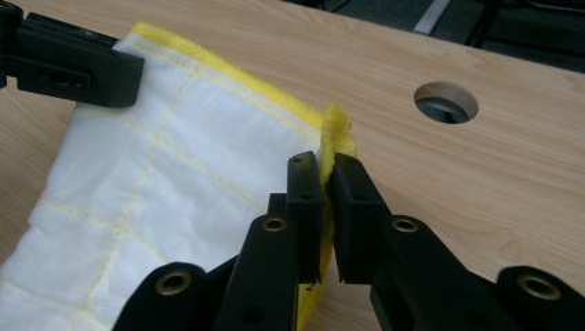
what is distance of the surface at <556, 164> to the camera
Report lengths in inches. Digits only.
8.0
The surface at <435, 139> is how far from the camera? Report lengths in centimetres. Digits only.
22.2
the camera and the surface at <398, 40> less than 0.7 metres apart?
yep
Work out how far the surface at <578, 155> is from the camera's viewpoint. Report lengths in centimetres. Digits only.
20.7
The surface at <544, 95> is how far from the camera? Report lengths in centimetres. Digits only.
24.2
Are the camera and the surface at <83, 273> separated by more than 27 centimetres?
nope
